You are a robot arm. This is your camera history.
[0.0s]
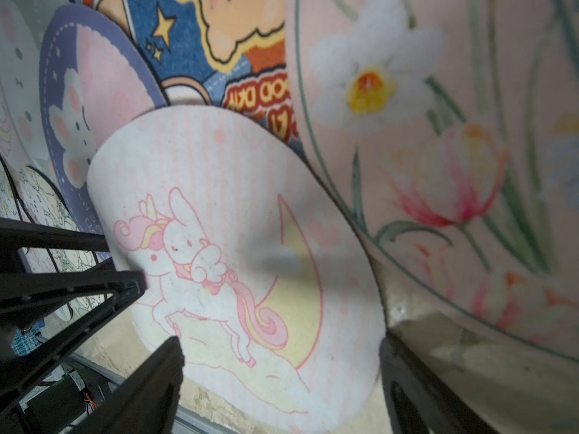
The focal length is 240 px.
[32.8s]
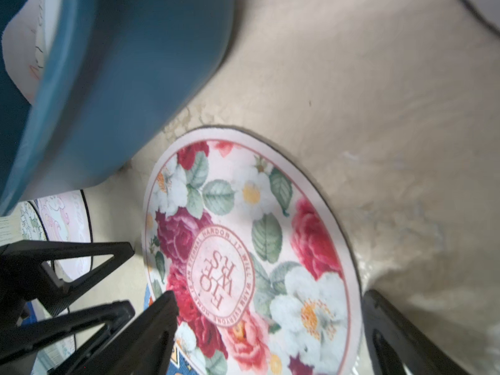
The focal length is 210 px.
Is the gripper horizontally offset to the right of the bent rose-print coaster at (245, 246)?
Yes
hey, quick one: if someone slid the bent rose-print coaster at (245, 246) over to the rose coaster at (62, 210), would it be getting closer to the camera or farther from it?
farther
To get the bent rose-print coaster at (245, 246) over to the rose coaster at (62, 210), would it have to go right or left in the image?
left
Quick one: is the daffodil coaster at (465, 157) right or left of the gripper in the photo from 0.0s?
right
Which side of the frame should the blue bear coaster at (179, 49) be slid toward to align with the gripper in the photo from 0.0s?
right
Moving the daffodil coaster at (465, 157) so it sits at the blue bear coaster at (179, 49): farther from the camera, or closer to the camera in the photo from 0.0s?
farther
